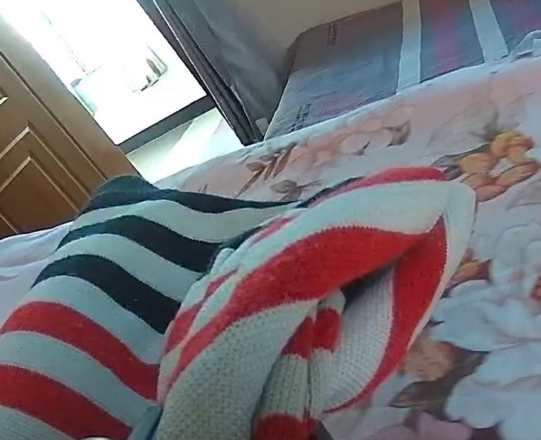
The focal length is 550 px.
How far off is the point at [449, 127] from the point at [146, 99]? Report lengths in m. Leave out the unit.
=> 3.51
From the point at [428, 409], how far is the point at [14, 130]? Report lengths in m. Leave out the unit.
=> 2.34
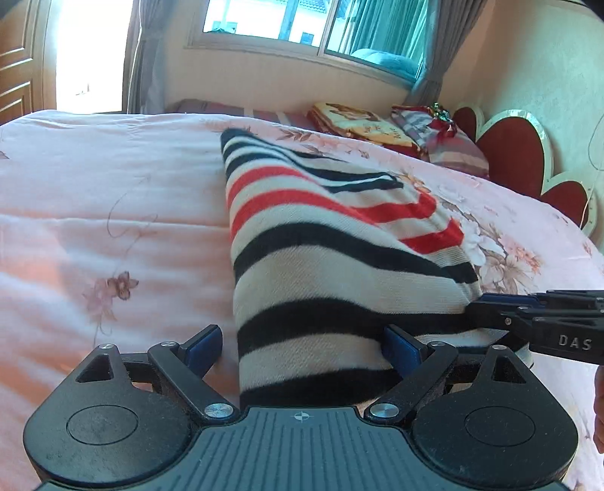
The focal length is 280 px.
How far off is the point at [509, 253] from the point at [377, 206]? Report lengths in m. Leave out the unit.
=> 0.28
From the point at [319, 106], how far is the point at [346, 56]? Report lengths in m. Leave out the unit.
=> 0.49
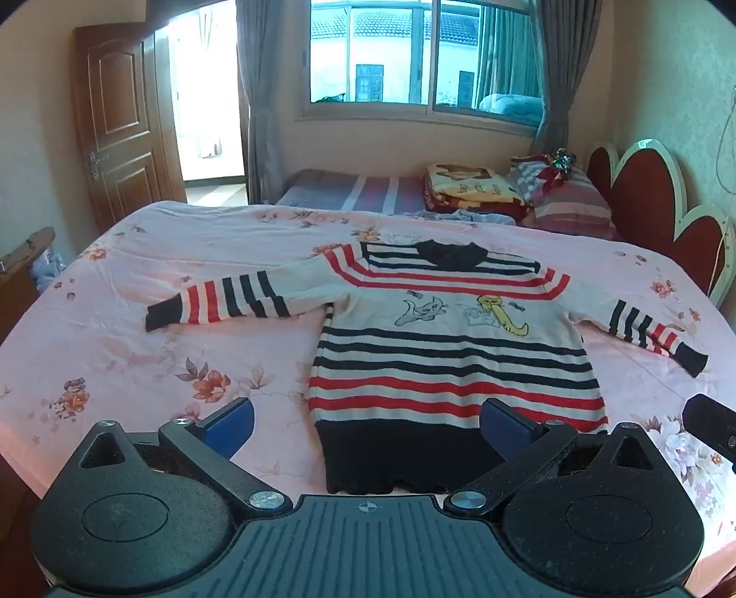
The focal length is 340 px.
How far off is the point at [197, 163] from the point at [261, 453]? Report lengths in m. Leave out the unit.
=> 4.05
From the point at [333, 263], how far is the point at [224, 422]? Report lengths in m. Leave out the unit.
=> 0.59
